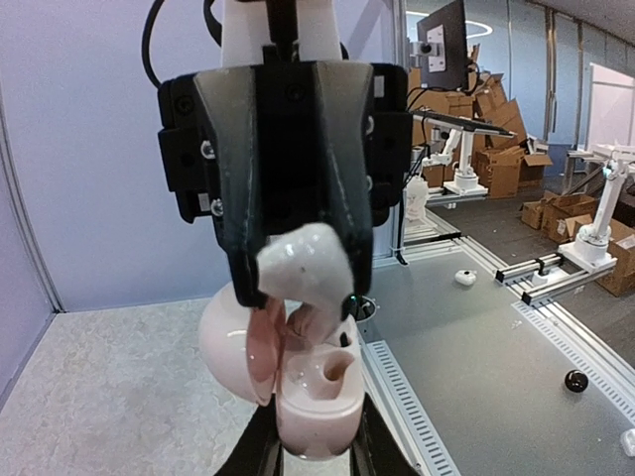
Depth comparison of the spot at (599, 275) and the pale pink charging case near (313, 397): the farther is the spot at (599, 275).
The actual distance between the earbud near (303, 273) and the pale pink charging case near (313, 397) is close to 1.3in.
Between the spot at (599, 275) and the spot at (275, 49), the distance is 41.5in.
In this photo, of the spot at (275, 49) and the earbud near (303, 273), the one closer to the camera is the earbud near (303, 273).
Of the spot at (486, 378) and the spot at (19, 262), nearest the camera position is the spot at (486, 378).
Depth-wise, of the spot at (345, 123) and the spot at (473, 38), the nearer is the spot at (345, 123).
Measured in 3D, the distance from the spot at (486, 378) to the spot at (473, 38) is 173.4in.
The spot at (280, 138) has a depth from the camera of 4.7in.
